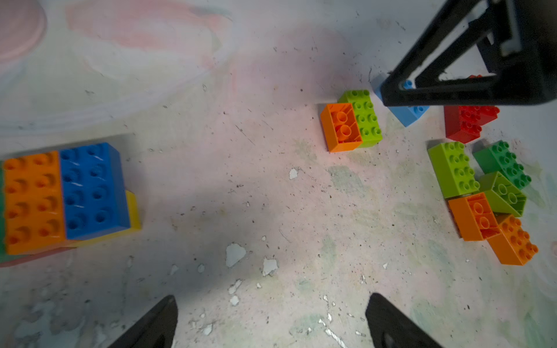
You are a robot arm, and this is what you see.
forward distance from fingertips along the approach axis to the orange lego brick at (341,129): 6.4 inches.
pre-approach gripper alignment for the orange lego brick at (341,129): Right: 3.1 inches, up: 1.6 inches.
